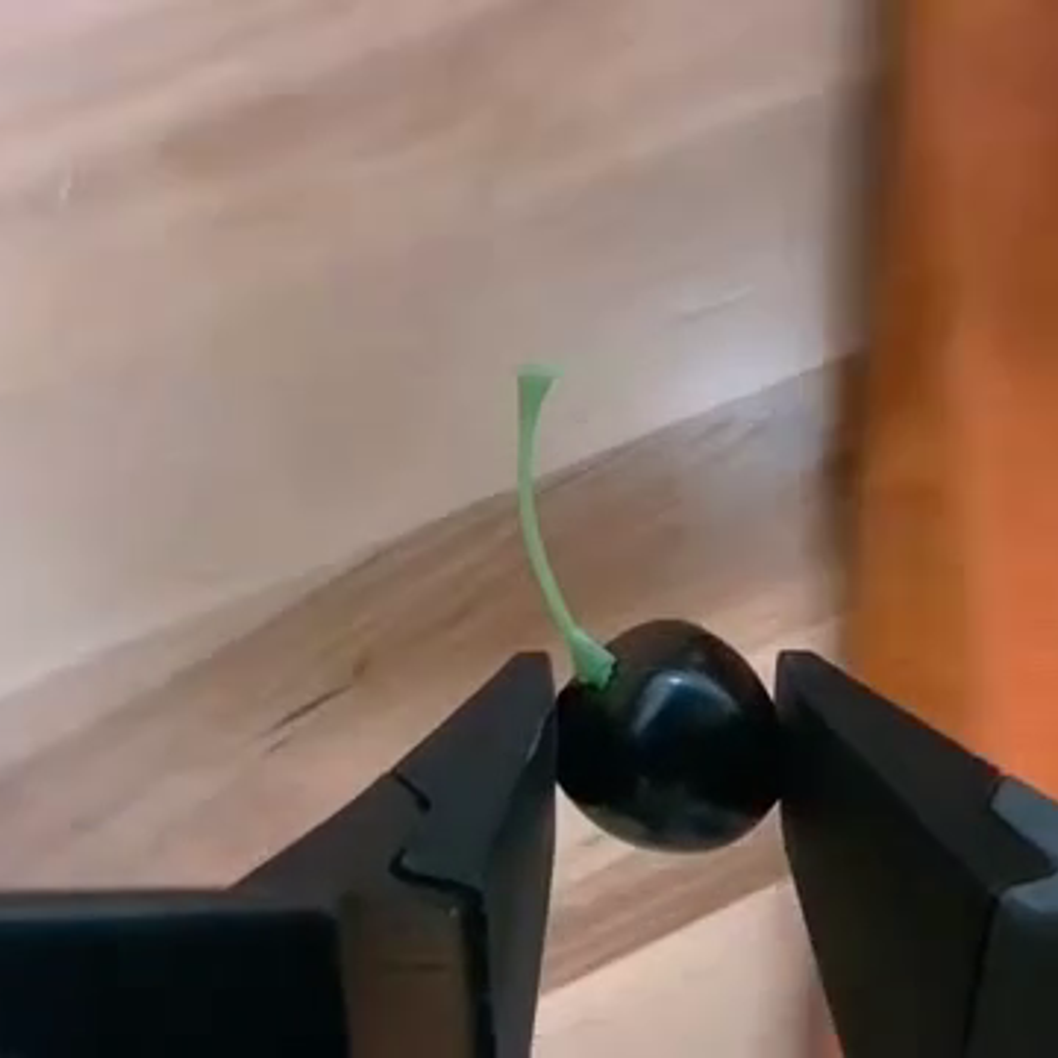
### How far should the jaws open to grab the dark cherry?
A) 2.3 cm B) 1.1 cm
A

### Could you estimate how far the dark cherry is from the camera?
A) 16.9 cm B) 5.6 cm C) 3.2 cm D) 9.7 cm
D

